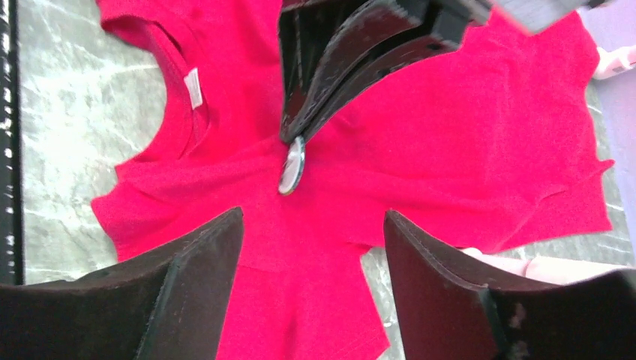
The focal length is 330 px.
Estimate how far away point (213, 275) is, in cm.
11.4
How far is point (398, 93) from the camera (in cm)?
35.1
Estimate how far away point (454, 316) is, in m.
0.07
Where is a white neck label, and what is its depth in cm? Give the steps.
Location: (193, 88)
Edges: (190, 71), (196, 107)
Size in pixels = sqrt((196 - 190)^2 + (107 - 71)^2) = 36 px
Physical size: about 2.7 cm
Distance = focal length * physical size / size in pixels = 330 * 2.7 / 36 = 24.8 cm
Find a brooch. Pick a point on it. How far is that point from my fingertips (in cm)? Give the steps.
Where the fingertips would meet: at (311, 219), depth: about 14.9 cm
Brooch: at (291, 165), depth: about 20.7 cm
Ahead = object depth - fingertip depth = 20.7 - 14.9 = 5.8 cm
Right of the fingertips: about -1.5 cm
Down from the fingertips: about -2.7 cm
Total distance = sqrt(ahead^2 + right^2 + down^2) = sqrt(5.8^2 + (-1.5)^2 + (-2.7)^2) = 6.6 cm
